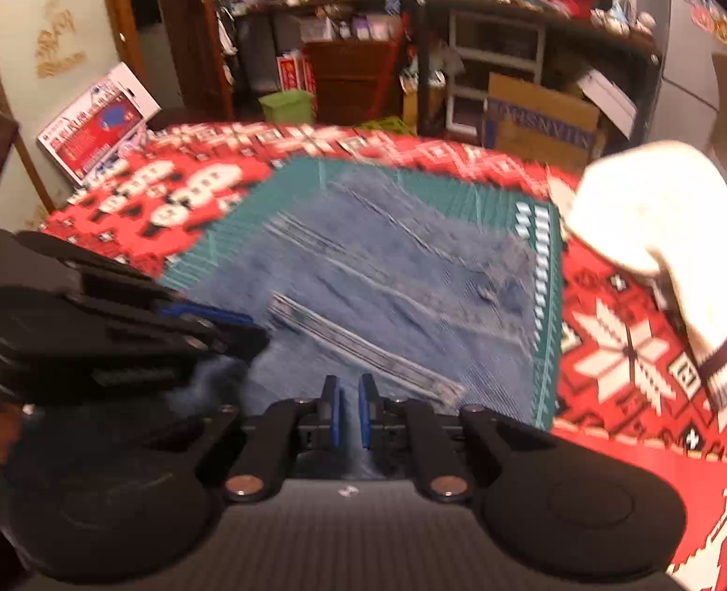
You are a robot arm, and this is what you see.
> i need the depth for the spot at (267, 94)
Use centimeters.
Depth: 210.5 cm.
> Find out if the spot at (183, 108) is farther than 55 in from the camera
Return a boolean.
True
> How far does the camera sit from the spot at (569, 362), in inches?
It's roughly 7.5 in from the lens.
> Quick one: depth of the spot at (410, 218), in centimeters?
Close to 23.3 cm.
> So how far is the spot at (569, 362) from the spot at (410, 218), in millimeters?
I'd say 143 mm.
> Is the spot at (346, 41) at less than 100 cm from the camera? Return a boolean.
False
